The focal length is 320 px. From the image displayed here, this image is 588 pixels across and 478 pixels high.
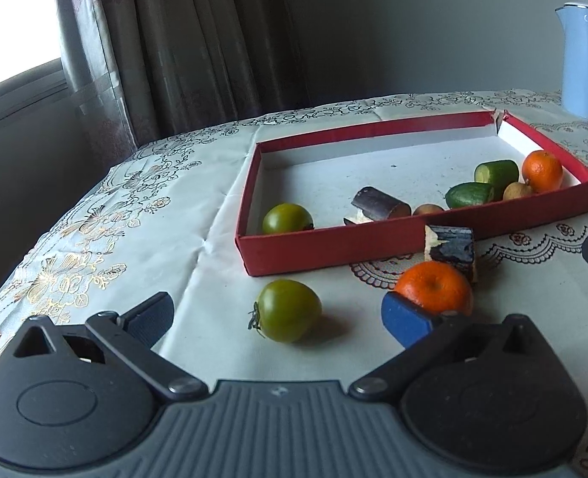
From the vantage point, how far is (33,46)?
1.617ft

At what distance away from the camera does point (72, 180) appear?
656 mm

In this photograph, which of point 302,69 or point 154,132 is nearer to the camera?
point 154,132

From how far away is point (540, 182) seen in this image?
21.8cm

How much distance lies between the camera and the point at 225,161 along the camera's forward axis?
429mm

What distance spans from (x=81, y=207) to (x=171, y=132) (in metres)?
0.356

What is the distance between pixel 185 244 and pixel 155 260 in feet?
0.100

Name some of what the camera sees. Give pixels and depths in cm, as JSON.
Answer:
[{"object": "counter", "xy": [203, 272], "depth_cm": 23.6}, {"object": "red tray", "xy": [373, 246], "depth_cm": 20.2}, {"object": "green tomato", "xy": [288, 310], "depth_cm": 15.7}]

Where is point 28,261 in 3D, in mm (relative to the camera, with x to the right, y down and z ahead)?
(-340, 36, 301)

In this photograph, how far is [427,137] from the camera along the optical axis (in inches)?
13.54

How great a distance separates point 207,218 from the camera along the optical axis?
30.2cm

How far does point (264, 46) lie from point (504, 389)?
4.077 feet

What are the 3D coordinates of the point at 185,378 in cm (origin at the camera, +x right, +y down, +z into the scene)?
(-2.4, 3.3, 6.5)

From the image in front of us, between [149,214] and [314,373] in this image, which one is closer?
[314,373]

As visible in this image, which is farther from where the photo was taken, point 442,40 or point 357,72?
point 357,72

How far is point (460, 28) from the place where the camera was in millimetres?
830

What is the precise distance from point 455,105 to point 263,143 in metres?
0.380

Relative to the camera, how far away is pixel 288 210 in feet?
0.724
